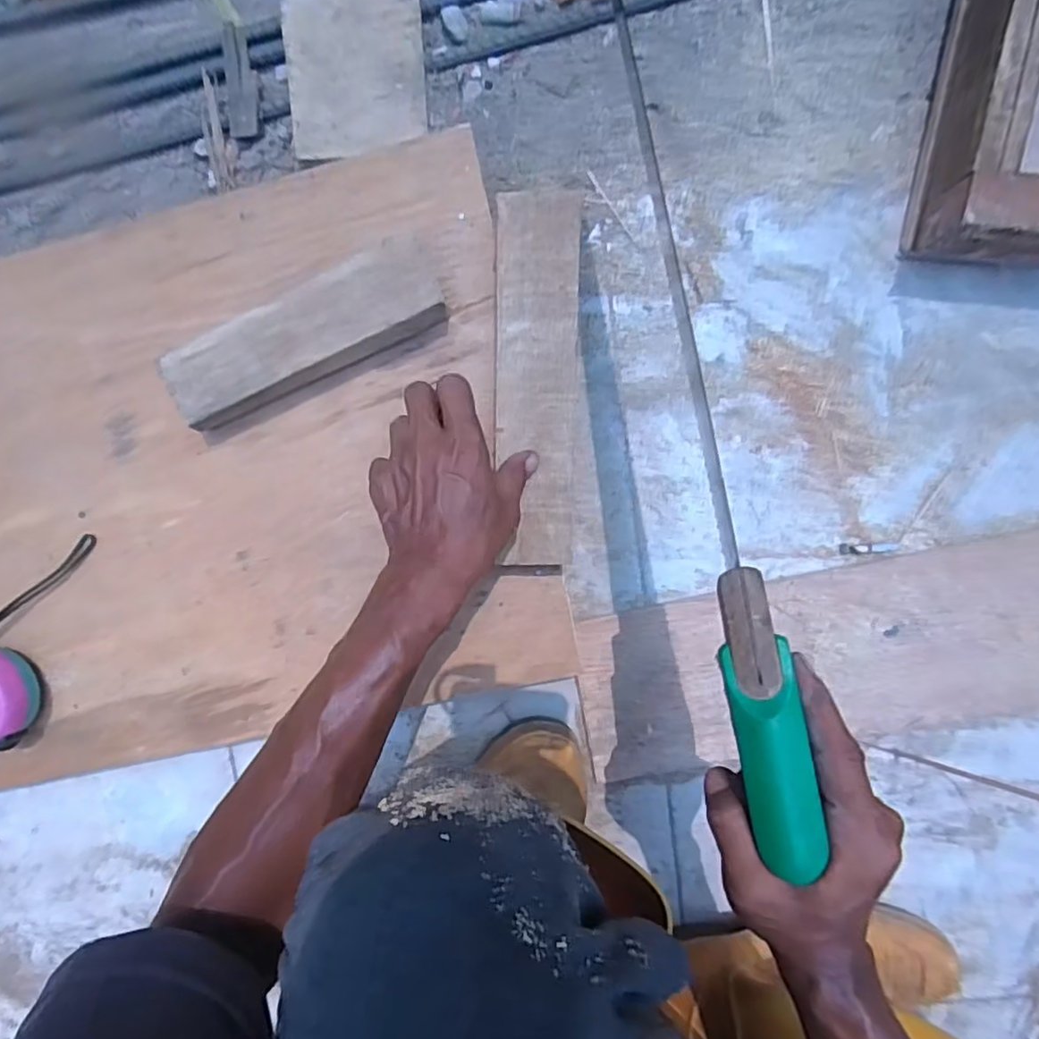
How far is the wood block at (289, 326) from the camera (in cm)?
44.2
